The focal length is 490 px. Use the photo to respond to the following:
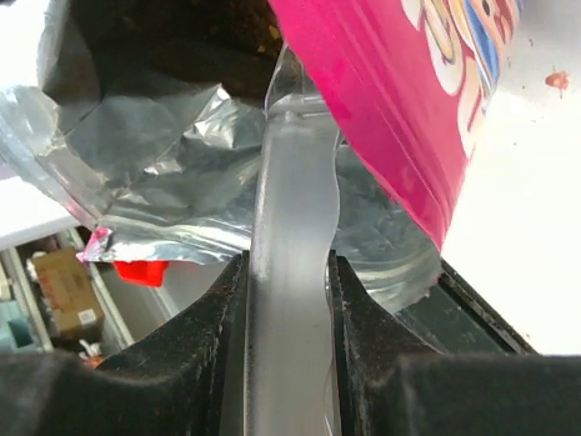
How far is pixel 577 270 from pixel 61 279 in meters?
2.552

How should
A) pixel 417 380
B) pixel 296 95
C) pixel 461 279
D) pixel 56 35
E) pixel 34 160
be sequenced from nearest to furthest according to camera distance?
pixel 417 380, pixel 296 95, pixel 56 35, pixel 34 160, pixel 461 279

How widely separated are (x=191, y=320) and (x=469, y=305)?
32.1 cm

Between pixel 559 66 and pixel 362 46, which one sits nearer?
pixel 362 46

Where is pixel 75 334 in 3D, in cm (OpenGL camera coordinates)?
(-99.2, -53.6, -233.2)

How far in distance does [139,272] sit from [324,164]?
2.576ft

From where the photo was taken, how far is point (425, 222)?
0.396 ft

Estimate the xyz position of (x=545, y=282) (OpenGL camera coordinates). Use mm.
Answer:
(166, -42, -312)

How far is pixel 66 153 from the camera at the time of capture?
0.200 metres

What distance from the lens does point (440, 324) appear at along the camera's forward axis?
399 mm

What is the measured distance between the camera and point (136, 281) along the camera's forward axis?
870 millimetres

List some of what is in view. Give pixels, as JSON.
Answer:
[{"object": "clear plastic scoop", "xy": [292, 208]}]

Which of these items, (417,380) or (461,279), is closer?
(417,380)

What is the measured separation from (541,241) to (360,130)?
0.820ft

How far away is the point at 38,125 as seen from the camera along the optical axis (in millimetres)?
186

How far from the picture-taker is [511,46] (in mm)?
287

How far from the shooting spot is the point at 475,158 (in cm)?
33.0

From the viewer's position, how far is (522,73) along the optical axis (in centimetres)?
28.7
